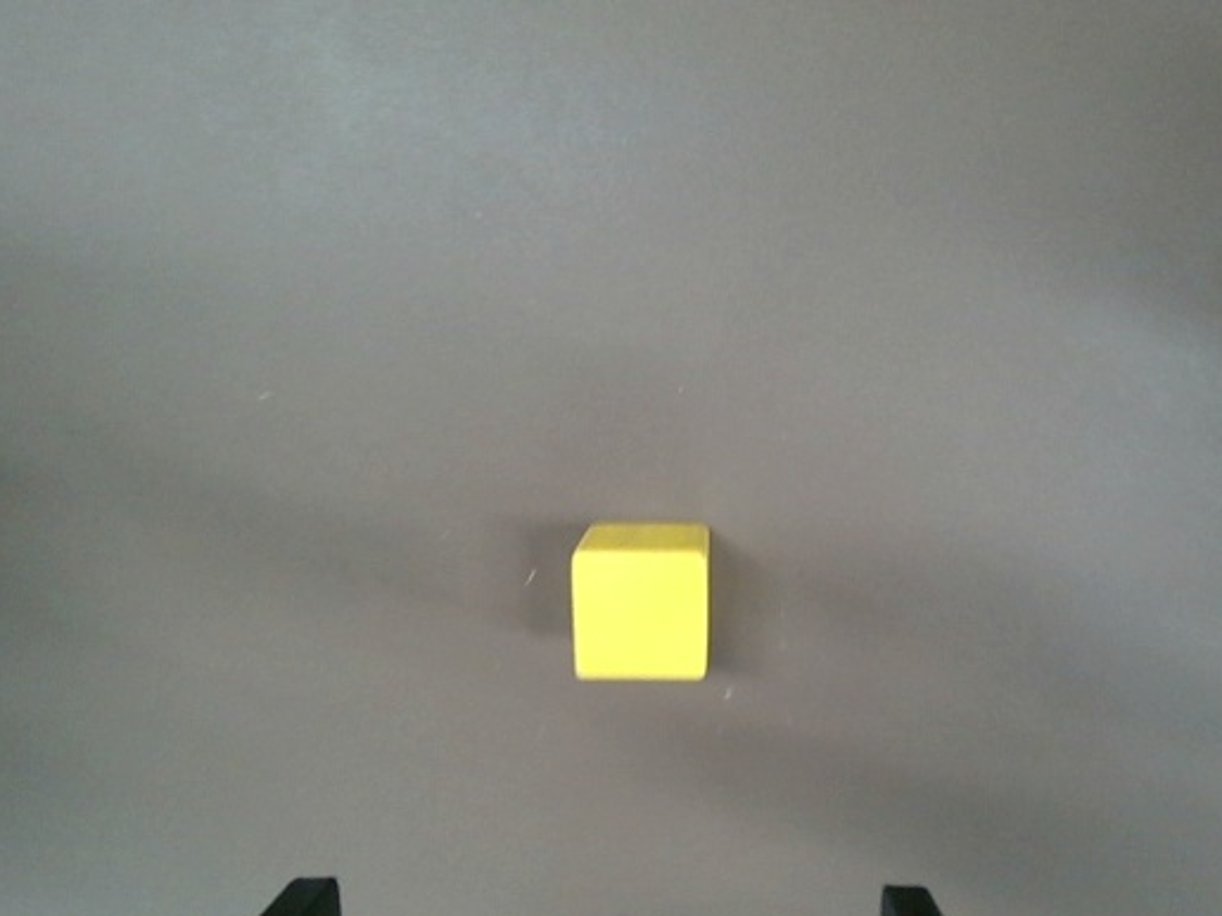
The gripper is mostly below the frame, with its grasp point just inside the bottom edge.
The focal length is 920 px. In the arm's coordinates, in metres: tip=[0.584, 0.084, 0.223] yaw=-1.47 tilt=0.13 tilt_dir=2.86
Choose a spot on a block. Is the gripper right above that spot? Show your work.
Block: at (639, 575)
Where the gripper would land: (668, 622)
Error right in the picture ≈ -0.009 m
Error up in the picture ≈ 0.018 m
Picture right, in the arm's axes = (cos(yaw), sin(yaw)) = (cos(-1.47), sin(-1.47)) = (0.101, -0.995)
Picture up, in the arm's axes = (-sin(yaw), cos(yaw)) = (0.995, 0.101)
Move = error right × picture right + error up × picture up = -0.009 × (0.101, -0.995) + 0.018 × (0.995, 0.101) = (0.017, 0.011) m
Goal = tip + move = (0.584, 0.084) + (0.017, 0.011) = (0.601, 0.095) m
Distance to move = √(0.017² + 0.011²) = 0.02025 m
Lined up (within 0.02 m)? 0.02025 ≥ 0.02, so no
